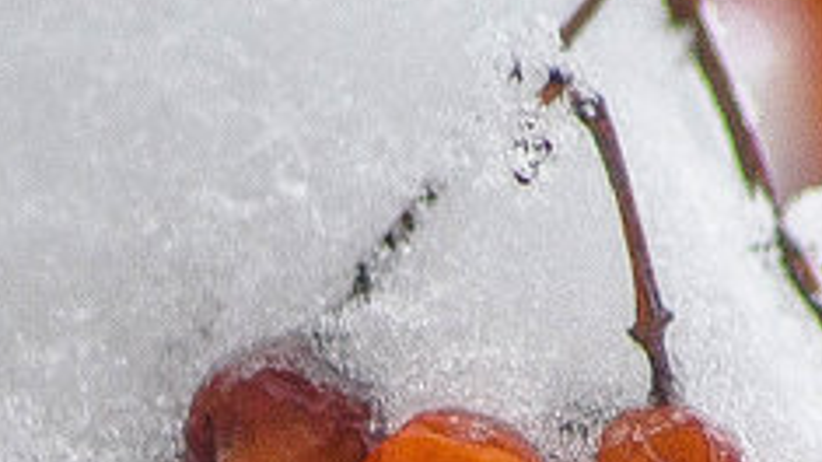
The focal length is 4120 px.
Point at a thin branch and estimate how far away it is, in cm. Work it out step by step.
Pixel: (627, 222)
Opposite edges: (568, 64), (676, 397)
Apparent size = sqrt((676 - 568)**2 + (397 - 64)**2) = 350 px
Real size ~ 1.2 cm
Distance from the camera = focal length * real size / apparent size = 4120 * 1.2 / 350 = 14.1 cm
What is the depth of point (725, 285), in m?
0.151
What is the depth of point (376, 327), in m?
0.144
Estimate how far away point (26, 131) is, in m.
0.158
